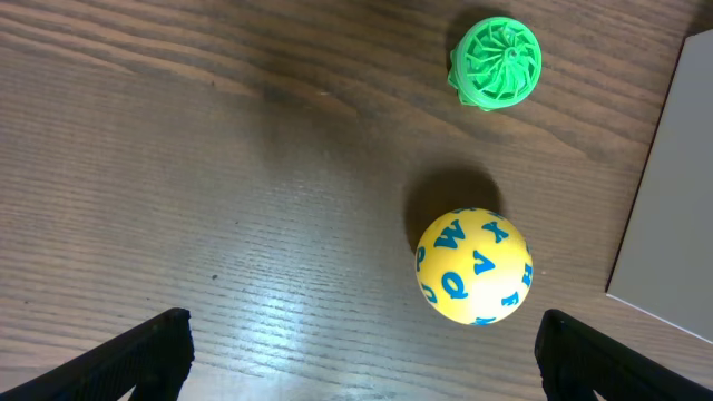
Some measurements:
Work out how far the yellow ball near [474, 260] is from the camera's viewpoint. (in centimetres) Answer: 18.2 centimetres, roughly.
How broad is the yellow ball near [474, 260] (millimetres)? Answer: About 61 millimetres.
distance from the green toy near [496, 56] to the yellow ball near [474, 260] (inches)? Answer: It comes to 4.6 inches.
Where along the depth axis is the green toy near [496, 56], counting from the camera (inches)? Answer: Approximately 8.1 inches.
